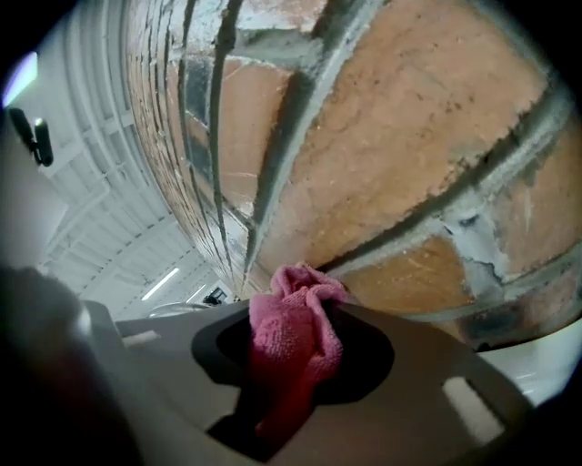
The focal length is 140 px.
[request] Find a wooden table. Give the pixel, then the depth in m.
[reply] no wooden table visible
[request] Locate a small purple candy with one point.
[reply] not in frame
